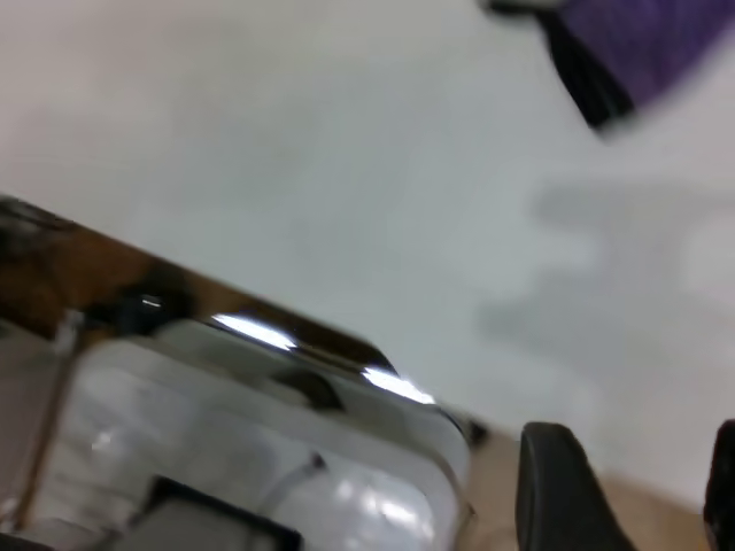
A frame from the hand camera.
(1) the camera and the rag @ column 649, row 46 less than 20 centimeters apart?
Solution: no
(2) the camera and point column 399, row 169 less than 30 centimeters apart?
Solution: no
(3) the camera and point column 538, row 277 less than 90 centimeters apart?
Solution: yes
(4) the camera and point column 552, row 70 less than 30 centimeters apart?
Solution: no
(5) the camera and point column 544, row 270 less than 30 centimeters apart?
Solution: no
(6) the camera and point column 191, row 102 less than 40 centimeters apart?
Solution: no
